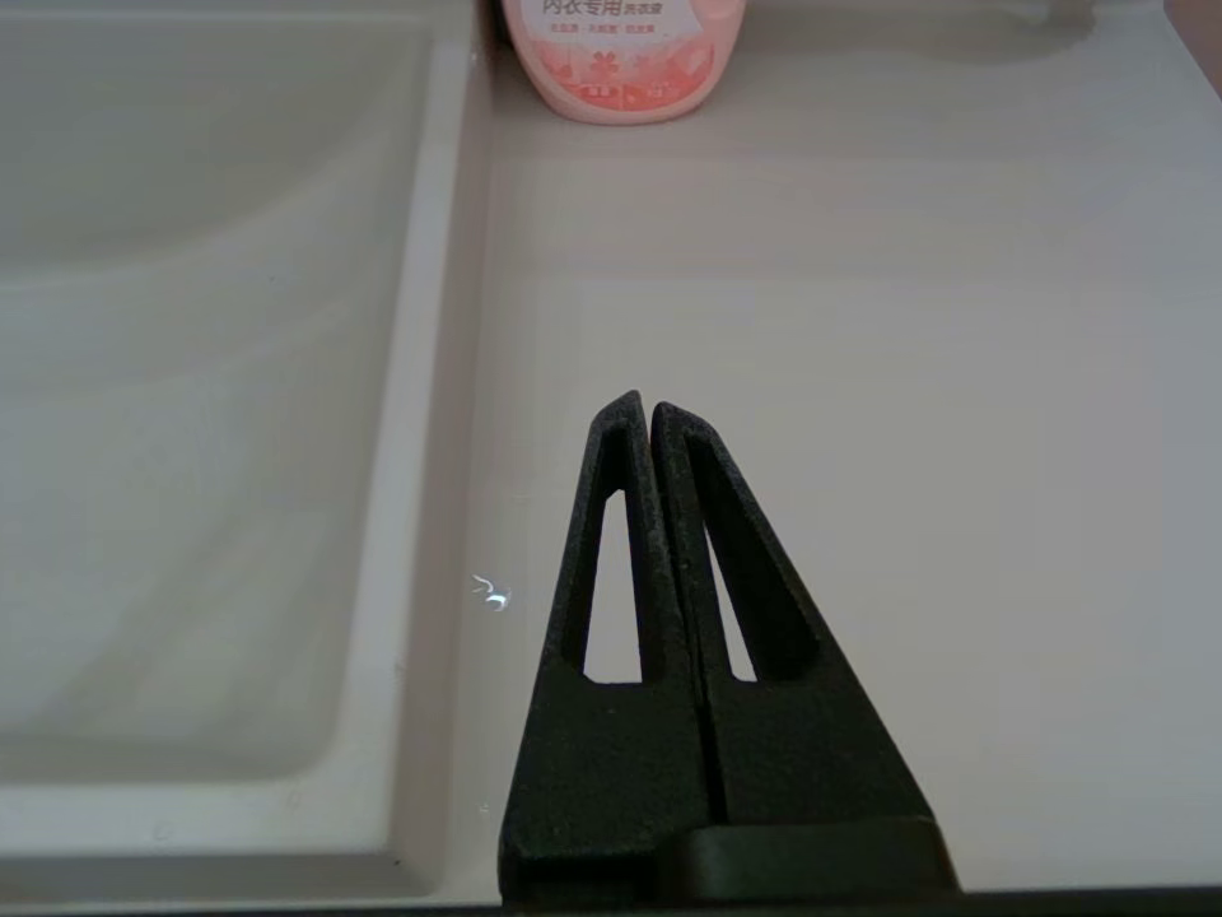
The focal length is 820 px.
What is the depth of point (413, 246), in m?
0.286
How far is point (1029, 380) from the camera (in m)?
0.322
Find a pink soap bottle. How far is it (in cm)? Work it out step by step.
Position in the image: (624, 59)
Opposite edges: (519, 62), (727, 62)
Span in pixels = 727 - 519 = 208 px
Physical span ≈ 9.5 cm
Depth = focal length · physical span / span in pixels = 820 · 9.5 / 208 = 37.5 cm
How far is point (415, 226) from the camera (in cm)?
29.0
